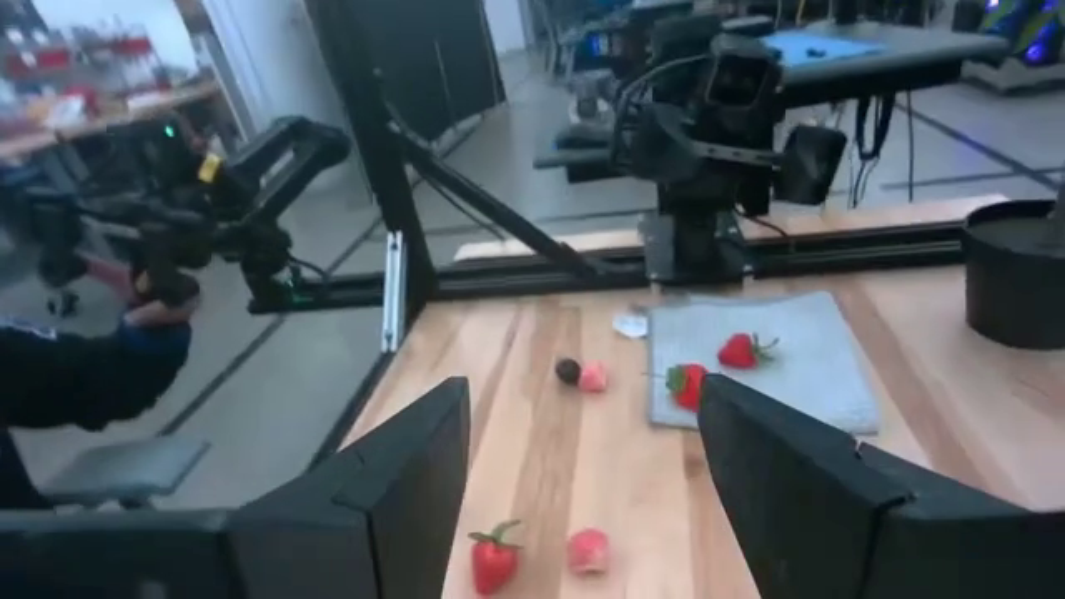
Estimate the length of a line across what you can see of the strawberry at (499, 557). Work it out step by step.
Real size ≈ 3.0 cm
Opposite edges: (473, 560), (518, 556)
Size in the image = √((518 − 473)² + (560 − 556)²) = 45 px
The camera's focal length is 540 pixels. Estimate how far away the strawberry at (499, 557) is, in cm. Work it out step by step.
Distance = focal length × real size / size in the image = 540 × 3.0 / 45 = 36.0 cm
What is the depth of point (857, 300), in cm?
57.2
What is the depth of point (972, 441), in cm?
40.1
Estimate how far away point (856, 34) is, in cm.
108.0
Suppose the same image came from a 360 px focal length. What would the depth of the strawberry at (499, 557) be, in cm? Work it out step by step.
Distance = focal length × real size / size in the image = 360 × 3.0 / 45 = 24.0 cm
